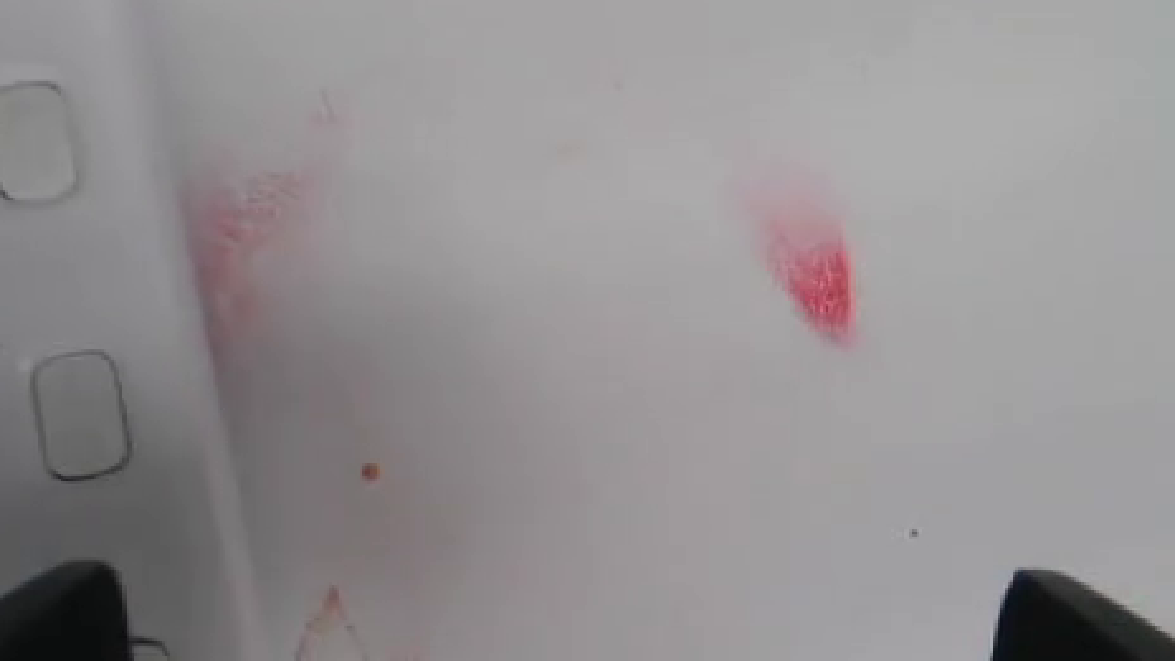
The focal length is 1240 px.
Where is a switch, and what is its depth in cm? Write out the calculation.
Location: (82, 429)
Opposite edges: (70, 356), (91, 476)
Size in pixels = √((91 - 70)² + (476 - 356)²) = 122 px
Real size ≈ 1.8 cm
Distance from the camera = focal length · real size / size in pixels = 1240 · 1.8 / 122 = 18.3 cm
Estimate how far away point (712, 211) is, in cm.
22.7
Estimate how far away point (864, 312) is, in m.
0.228
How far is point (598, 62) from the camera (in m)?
0.229
